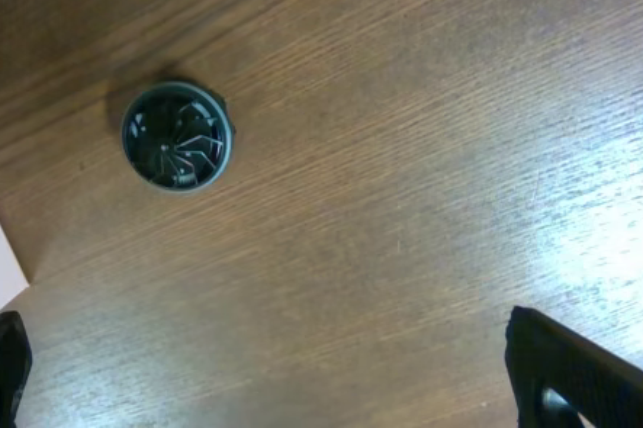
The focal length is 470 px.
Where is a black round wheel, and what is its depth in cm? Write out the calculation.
Location: (179, 131)
Edges: (122, 136), (232, 136)
Span in pixels = 232 − 122 = 110 px
Actual span ≈ 5.2 cm
Distance = focal length × actual span ÷ span in pixels = 470 × 5.2 ÷ 110 = 22.2 cm
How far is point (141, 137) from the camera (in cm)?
22.0
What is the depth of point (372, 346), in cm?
25.9
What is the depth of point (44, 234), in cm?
26.8
